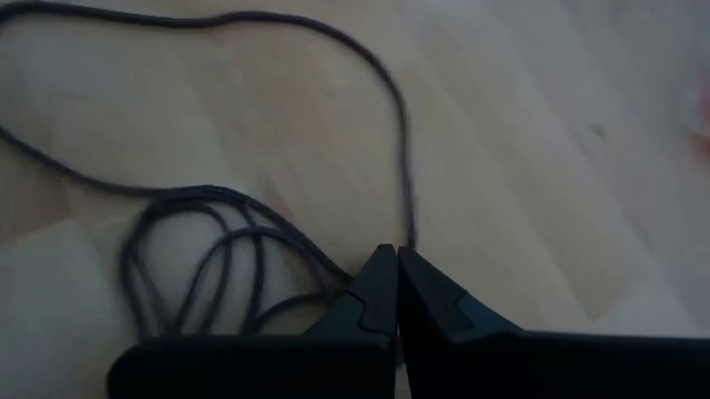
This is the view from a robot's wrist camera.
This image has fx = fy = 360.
The camera is separated from the surface at [173, 210] by 10.4 cm.
Of the surface at [95, 237] and the surface at [683, 289], nearest the camera position is the surface at [95, 237].
The estimated depth of the surface at [426, 29] from the camera is 14.8 cm.
Along the camera's viewing axis, the surface at [210, 93] is 11.7 cm out.
